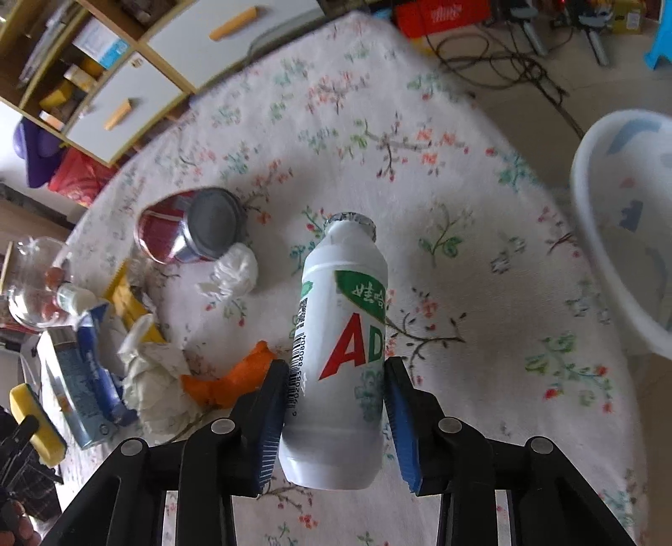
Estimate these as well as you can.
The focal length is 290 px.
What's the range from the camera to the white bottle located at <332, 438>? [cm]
8.8
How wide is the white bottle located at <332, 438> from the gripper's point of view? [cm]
3.5
